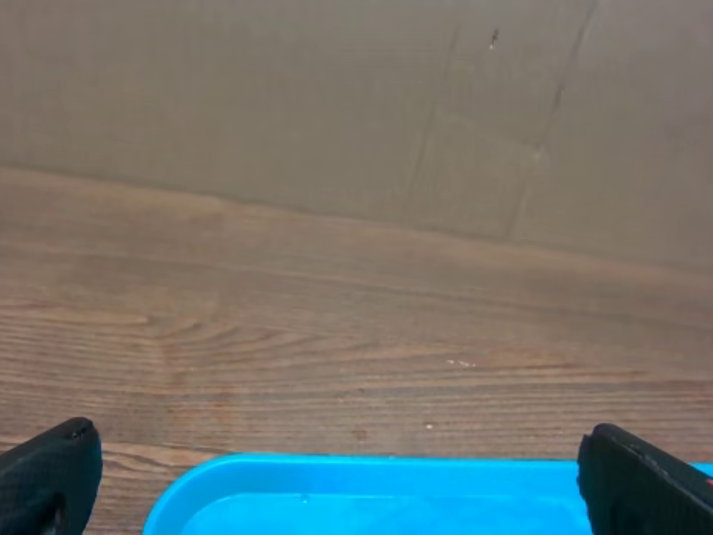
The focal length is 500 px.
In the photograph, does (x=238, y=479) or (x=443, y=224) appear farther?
(x=443, y=224)

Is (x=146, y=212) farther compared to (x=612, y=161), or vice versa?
(x=612, y=161)

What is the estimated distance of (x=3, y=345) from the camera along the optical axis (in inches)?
12.83

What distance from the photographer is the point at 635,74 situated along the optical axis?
0.60 meters

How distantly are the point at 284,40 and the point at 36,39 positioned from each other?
262 millimetres

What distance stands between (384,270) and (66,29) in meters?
0.42

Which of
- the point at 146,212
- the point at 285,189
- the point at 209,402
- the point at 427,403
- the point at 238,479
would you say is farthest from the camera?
the point at 285,189

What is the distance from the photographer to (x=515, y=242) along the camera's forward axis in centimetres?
68.2

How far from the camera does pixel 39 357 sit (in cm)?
32.3

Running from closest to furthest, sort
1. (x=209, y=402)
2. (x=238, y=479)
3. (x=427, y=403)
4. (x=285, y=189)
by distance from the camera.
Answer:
(x=238, y=479), (x=209, y=402), (x=427, y=403), (x=285, y=189)

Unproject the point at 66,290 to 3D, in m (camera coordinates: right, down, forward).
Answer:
(-0.233, 0.019, 0.391)

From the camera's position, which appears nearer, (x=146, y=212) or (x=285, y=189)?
(x=146, y=212)

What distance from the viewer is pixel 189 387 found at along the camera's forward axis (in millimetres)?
331

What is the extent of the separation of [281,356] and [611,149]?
20.12 inches

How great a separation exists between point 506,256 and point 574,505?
366mm

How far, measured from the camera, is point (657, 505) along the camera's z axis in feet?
0.25

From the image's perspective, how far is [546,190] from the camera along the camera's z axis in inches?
25.90

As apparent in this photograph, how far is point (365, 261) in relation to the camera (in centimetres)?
54.5

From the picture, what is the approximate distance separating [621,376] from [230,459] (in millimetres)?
358

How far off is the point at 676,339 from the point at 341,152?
1.395 ft

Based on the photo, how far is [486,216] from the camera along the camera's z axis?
0.67m

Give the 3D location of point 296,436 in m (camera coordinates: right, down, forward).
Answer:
(-0.038, 0.107, 0.314)

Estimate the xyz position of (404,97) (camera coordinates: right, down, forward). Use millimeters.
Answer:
(55, -198, 582)
